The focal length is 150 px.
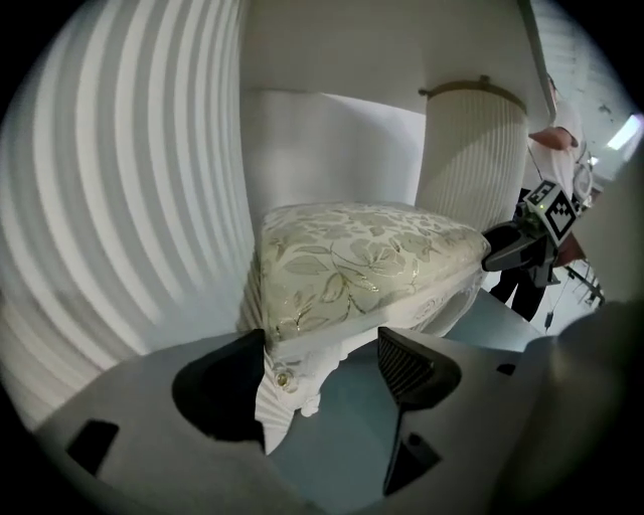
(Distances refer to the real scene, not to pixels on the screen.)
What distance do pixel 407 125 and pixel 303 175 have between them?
52.4cm

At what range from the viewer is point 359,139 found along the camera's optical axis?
0.457 meters

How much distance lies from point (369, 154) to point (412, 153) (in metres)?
0.251

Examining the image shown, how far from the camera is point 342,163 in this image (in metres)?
0.485

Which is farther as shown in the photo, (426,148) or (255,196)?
(255,196)

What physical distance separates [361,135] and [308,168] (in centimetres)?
24.0

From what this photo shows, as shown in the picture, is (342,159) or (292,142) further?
(342,159)

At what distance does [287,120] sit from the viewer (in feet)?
1.130

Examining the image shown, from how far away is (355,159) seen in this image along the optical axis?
49.4cm

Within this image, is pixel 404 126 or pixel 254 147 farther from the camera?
pixel 404 126

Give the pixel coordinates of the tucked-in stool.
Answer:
(362, 256)

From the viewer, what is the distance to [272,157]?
0.386 metres

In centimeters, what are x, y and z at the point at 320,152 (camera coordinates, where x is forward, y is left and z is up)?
(43.6, 1.6, 33.9)

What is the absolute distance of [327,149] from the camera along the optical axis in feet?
1.437

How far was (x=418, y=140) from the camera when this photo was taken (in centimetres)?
53.8

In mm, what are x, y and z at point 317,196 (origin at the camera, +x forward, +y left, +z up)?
(514, 29, 212)

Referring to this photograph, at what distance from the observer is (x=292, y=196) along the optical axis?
476 mm

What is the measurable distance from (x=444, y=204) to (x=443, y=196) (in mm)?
20
